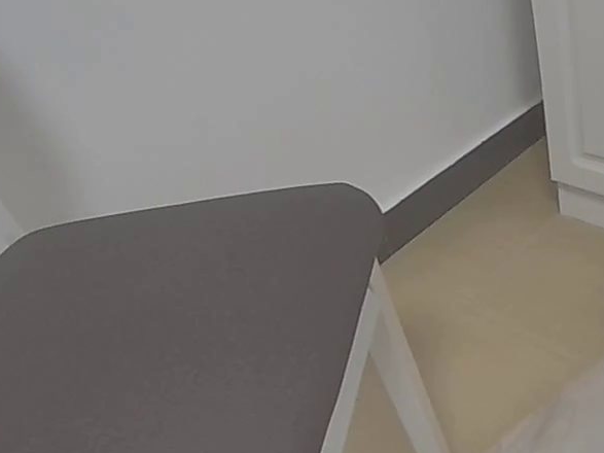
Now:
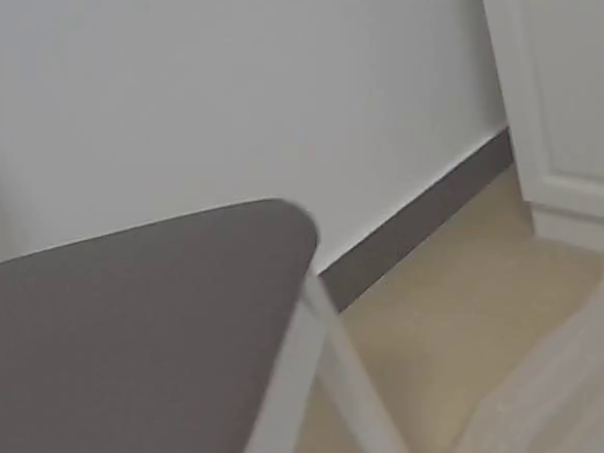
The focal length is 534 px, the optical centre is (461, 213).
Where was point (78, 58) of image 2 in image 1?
[135, 25]
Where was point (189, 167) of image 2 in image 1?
[237, 132]
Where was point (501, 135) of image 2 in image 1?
[535, 110]
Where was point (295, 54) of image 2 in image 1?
[343, 25]
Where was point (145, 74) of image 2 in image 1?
[198, 42]
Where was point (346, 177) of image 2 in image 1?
[388, 146]
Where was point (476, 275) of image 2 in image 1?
[503, 247]
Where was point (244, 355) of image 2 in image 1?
[329, 338]
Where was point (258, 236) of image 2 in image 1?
[332, 222]
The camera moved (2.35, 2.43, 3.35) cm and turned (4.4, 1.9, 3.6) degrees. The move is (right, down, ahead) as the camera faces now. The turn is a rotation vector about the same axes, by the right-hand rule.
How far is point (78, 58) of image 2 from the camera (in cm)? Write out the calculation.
In image 1: (135, 25)
Lens distortion: too large to triangulate
Depth by eye ≈ 53.0 cm
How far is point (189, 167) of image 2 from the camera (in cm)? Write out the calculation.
In image 1: (237, 132)
Lens distortion: too large to triangulate
Depth by eye ≈ 67.0 cm
